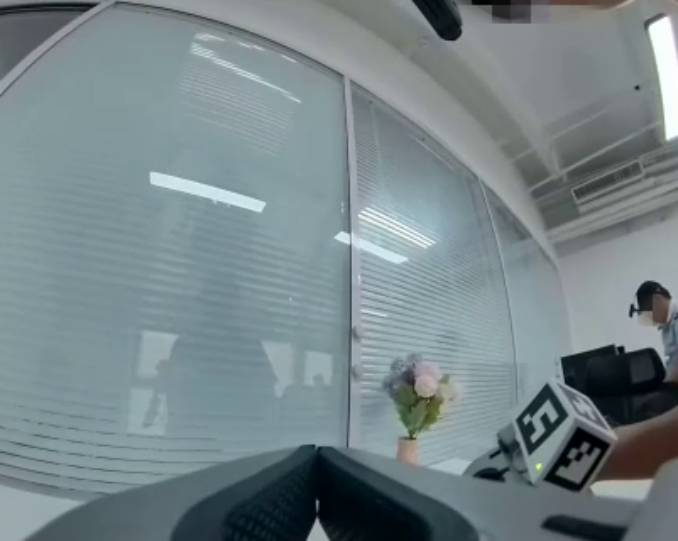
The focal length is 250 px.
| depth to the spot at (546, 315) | 182.3 centimeters. |
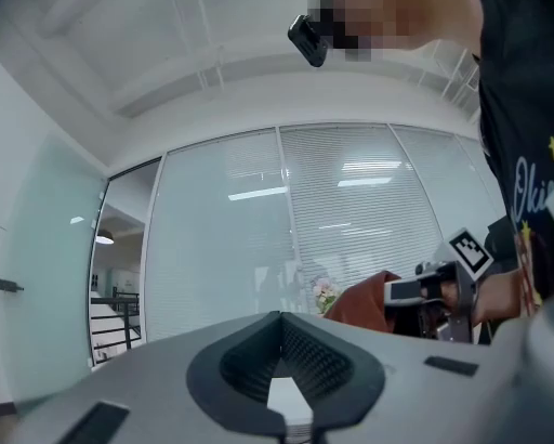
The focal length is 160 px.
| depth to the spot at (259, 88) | 161.1 centimeters. |
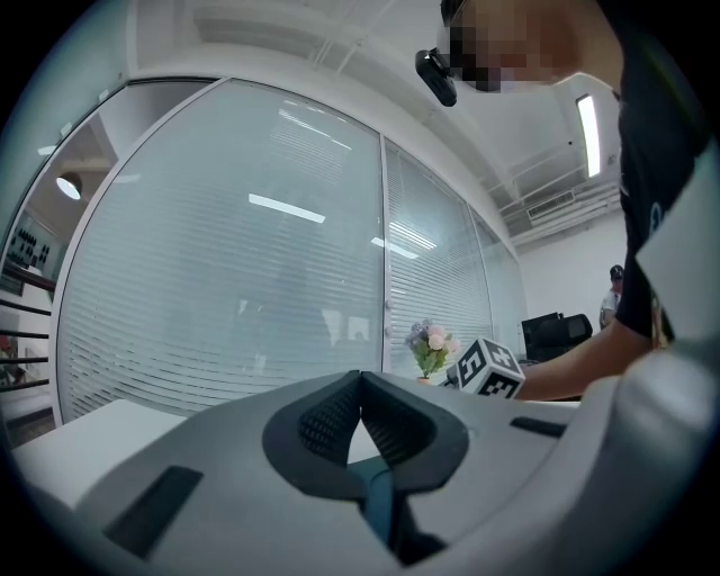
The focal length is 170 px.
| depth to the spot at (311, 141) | 62.6 centimeters. |
